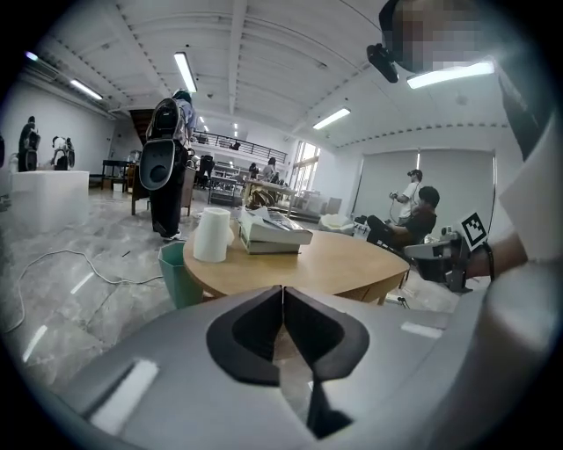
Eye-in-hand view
i need the depth for the table at pixel (342, 264)
No need to be exact. Reply in plain English.
I'd estimate 0.4 meters.

What's the camera's distance to pixel (281, 169)? No need to be exact. Reply in plain English.
Around 6.0 meters.

Report the depth value at pixel (289, 267). No need to be exact. Reply in plain English.
Roughly 0.3 meters.

What is the depth value of pixel (362, 191)? No need to be exact. Reply in plain English.
Estimated at 3.7 meters.

Compared with pixel (329, 175), is pixel (350, 269) closer to the camera?
Yes.

